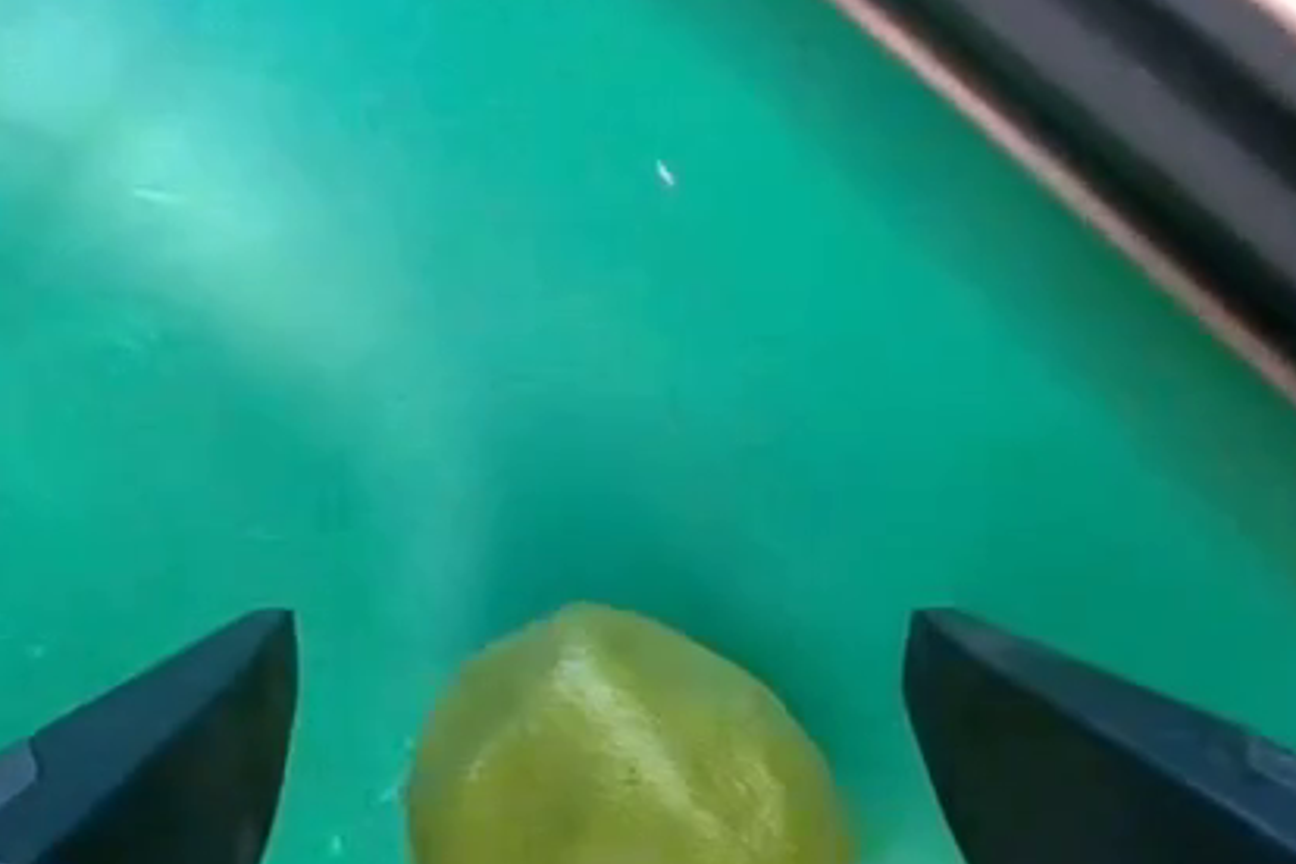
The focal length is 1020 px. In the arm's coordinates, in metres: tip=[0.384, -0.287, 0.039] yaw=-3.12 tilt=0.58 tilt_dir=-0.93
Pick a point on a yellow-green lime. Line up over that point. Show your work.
Yellow-green lime: at (630, 828)
Spot straight below the gripper: (652, 667)
Gap right in the picture ≈ -0.001 m
Gap up in the picture ≈ -0.017 m
Picture right, in the arm's axes = (cos(yaw), sin(yaw)) = (cos(-3.12), sin(-3.12)) = (-1.000, -0.022)
Picture up, in the arm's axes = (-sin(yaw), cos(yaw)) = (0.022, -1.000)
Move = gap right * picture right + gap up * picture up = -0.001 * (-1.000, -0.022) + (-0.017) * (0.022, -1.000) = (0.001, 0.017) m
Target = tip + move = (0.384, -0.287) + (0.001, 0.017) = (0.385, -0.270) m
Length of the move = sqrt(0.001^2 + 0.017^2) = 0.017 m
Lined up before moving (within 0.02 m)? 0.017 < 0.02, so yes
